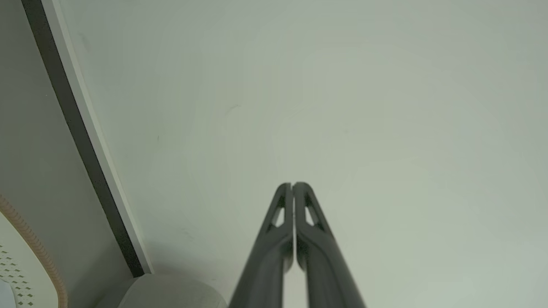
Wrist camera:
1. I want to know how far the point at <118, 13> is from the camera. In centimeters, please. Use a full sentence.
The point at <118, 13> lies at roughly 51.9 centimeters from the camera.
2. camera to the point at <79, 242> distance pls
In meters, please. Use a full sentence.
The point at <79, 242> is at a depth of 0.651 meters.
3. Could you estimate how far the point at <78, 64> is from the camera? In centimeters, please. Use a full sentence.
The camera is separated from the point at <78, 64> by 56.9 centimeters.
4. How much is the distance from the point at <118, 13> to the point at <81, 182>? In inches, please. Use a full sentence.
Measured in 3D, the distance from the point at <118, 13> to the point at <81, 182> is 15.9 inches.
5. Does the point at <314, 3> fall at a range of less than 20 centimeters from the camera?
no
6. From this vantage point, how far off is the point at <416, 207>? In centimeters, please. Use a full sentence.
The distance between the lens and the point at <416, 207> is 65.9 centimeters.
